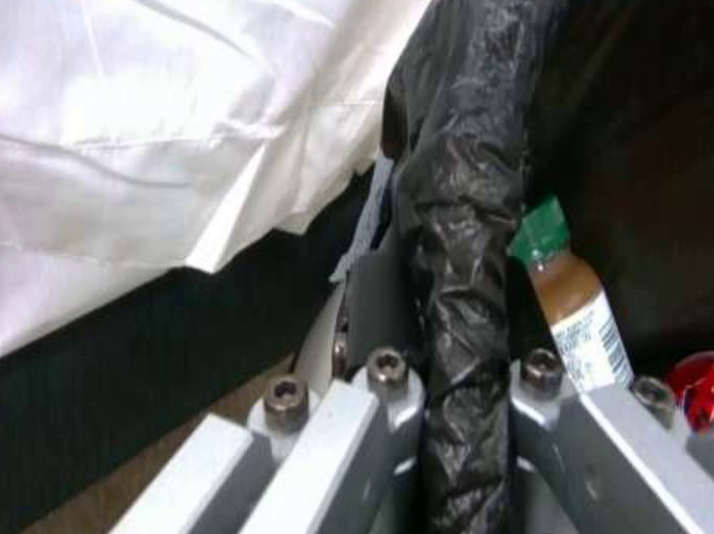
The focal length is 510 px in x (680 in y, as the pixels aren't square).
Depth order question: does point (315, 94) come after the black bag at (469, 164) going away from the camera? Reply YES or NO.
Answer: YES
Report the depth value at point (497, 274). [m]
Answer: Approx. 0.10 metres
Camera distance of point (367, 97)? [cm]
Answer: Approx. 27 centimetres
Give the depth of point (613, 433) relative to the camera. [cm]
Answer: Approx. 8 centimetres
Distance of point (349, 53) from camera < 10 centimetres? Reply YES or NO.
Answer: NO
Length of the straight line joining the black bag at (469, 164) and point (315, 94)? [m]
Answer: Approx. 0.16 metres
